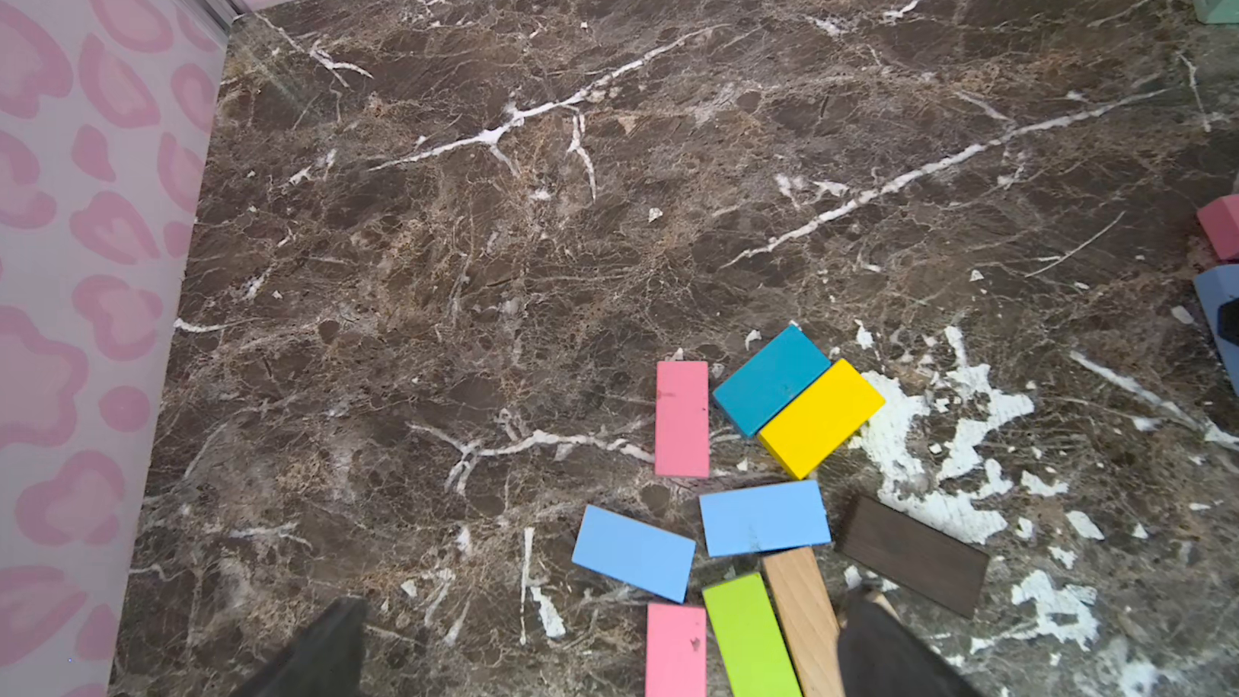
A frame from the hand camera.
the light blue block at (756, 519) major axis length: 6.0 centimeters
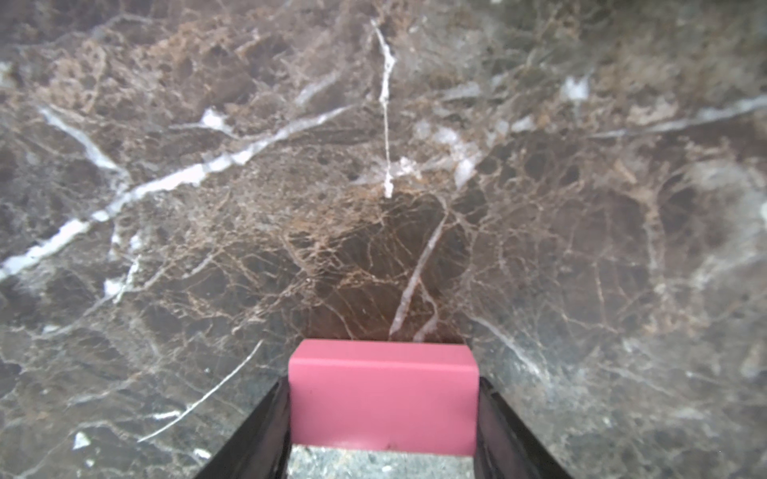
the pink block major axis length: 6.0 centimeters
